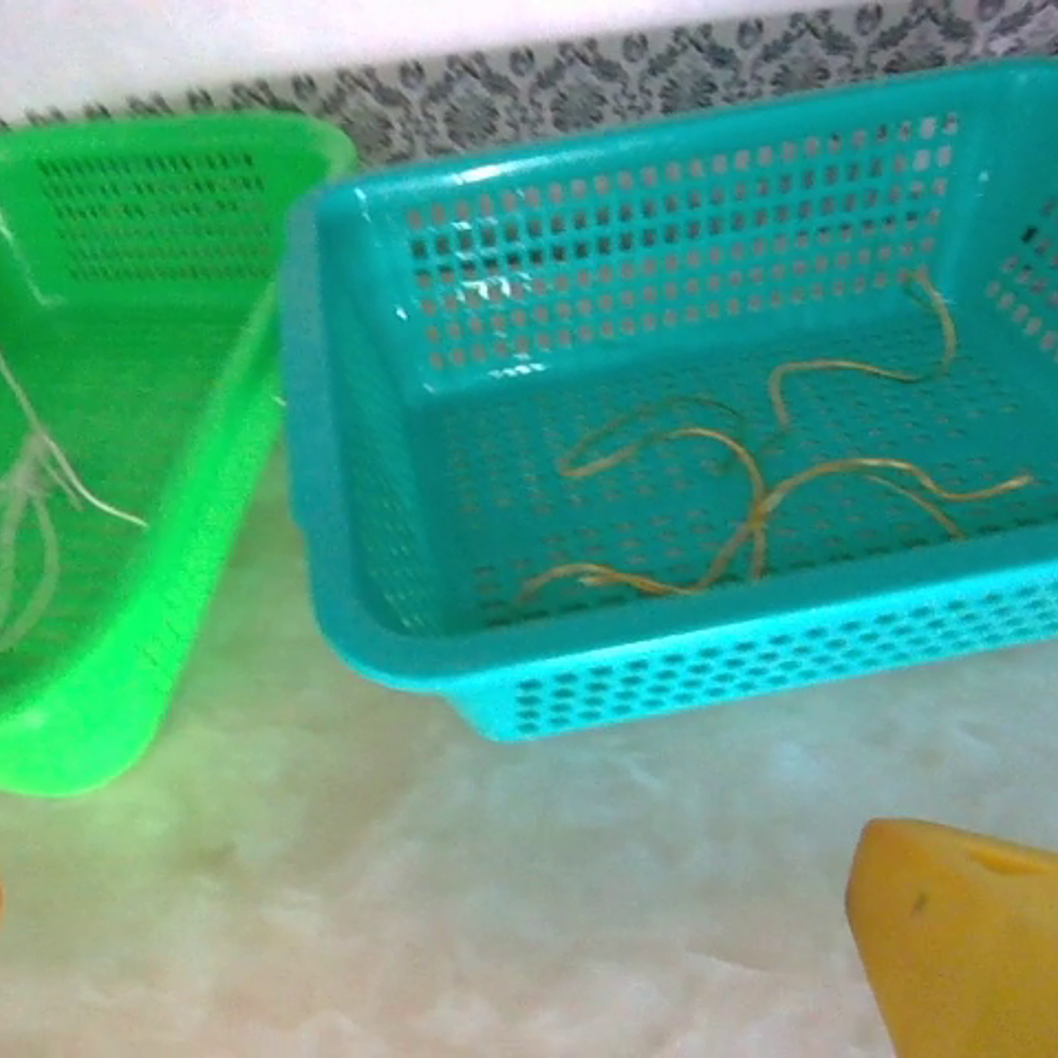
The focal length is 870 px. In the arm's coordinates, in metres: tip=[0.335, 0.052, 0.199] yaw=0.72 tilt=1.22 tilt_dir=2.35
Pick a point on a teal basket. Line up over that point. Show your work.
Teal basket: at (772, 653)
Spot straight below the gripper: below the image
Error right in the image: about 0.088 m
Error up in the image: about 0.118 m
Image right, in the arm's axes = (cos(yaw), sin(yaw)) = (cos(0.72), sin(0.72)) = (0.752, 0.659)
Image up, in the arm's axes = (-sin(yaw), cos(yaw)) = (-0.659, 0.752)
Move = error right * image right + error up * image up = 0.088 * (0.752, 0.659) + 0.118 * (-0.659, 0.752) = (-0.012, 0.147) m
New position = tip + move = (0.335, 0.052) + (-0.012, 0.147) = (0.323, 0.199) m
Distance to move = sqrt((-0.012)^2 + 0.147^2) = 0.147 m
Lined up already (within 0.02 m)? 0.147 >= 0.02, so no
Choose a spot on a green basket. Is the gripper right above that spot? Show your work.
Green basket: at (177, 640)
Spot straight below the gripper: below the image
Error right in the image: about -0.112 m
Error up in the image: about 0.154 m
Image right, in the arm's axes = (cos(yaw), sin(yaw)) = (cos(0.72), sin(0.72)) = (0.752, 0.659)
Image up, in the arm's axes = (-sin(yaw), cos(yaw)) = (-0.659, 0.752)
Move = error right * image right + error up * image up = -0.112 * (0.752, 0.659) + 0.154 * (-0.659, 0.752) = (-0.186, 0.042) m
New position = tip + move = (0.335, 0.052) + (-0.186, 0.042) = (0.149, 0.094) m
Distance to move = sqrt((-0.186)^2 + 0.042^2) = 0.191 m
Lined up (within 0.02 m)? 0.191 >= 0.02, so no
